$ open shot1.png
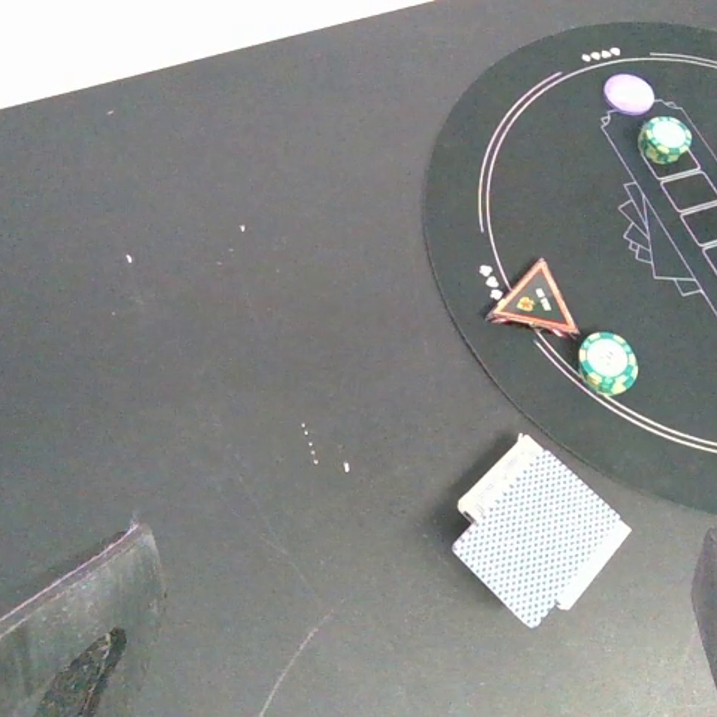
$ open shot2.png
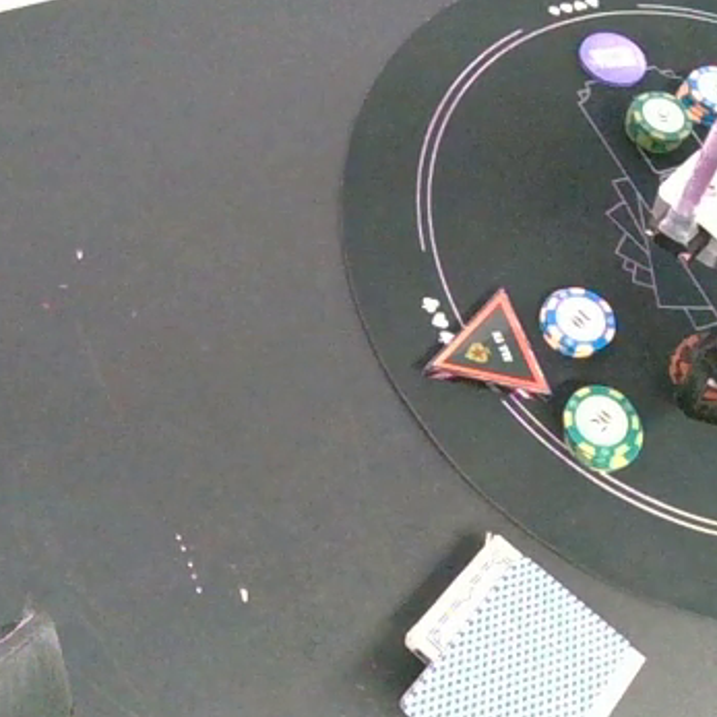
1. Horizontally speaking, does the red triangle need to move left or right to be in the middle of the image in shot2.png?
left
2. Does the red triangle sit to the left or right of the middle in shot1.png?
right
